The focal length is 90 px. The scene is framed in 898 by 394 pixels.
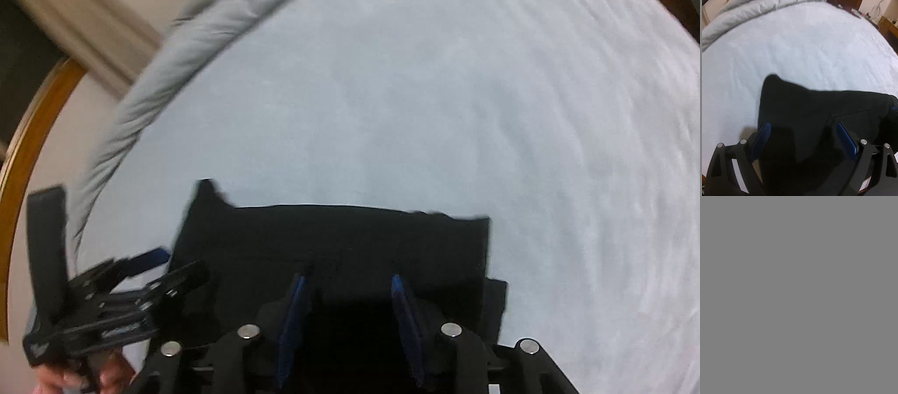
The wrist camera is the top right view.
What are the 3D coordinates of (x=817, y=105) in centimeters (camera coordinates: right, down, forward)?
(2.6, 1.1, 13.4)

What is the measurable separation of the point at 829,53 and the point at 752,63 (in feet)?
0.711

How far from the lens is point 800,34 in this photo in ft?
0.891

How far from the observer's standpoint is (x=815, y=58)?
22.7 cm

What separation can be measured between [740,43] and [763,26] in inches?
5.26

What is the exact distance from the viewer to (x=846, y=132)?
82 mm

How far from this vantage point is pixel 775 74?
0.192 metres

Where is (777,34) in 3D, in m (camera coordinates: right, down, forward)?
(-0.079, -0.223, 0.261)

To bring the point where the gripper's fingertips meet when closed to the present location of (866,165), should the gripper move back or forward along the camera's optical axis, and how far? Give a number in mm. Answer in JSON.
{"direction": "back", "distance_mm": 90}

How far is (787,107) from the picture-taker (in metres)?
0.133

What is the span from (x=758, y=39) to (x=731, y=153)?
0.318 meters

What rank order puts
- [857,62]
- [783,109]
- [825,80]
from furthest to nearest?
1. [857,62]
2. [825,80]
3. [783,109]

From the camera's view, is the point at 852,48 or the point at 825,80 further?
the point at 852,48

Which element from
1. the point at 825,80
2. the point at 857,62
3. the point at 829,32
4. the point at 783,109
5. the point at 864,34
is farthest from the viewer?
the point at 864,34

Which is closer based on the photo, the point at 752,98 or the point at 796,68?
the point at 752,98

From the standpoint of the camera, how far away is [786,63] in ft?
0.682

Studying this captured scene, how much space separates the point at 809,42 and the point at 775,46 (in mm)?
106

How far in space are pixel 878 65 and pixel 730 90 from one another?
51.3 cm

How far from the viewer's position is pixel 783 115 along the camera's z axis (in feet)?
0.424

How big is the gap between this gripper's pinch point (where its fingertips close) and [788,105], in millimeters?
36

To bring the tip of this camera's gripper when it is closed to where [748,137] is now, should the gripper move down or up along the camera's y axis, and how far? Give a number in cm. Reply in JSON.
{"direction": "down", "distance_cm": 2.9}

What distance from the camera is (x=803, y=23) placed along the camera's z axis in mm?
315

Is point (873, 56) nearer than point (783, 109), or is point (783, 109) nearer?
point (783, 109)

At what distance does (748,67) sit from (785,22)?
0.958 ft

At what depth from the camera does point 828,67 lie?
22.1 centimetres

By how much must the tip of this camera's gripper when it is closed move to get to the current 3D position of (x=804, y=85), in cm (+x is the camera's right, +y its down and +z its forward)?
(0.6, -6.6, 6.1)

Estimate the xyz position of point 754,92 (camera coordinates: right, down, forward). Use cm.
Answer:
(-9.1, -1.1, 16.9)
